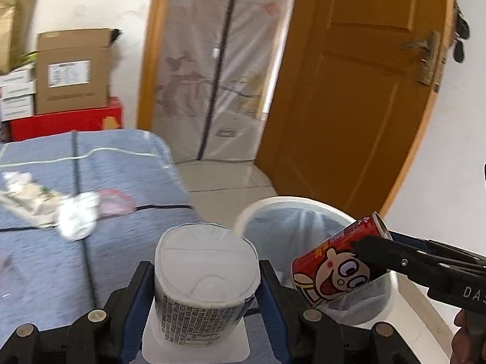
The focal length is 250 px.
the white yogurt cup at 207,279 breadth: 0.044 m
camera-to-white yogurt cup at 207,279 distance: 0.101 m
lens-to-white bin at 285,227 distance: 0.393 m
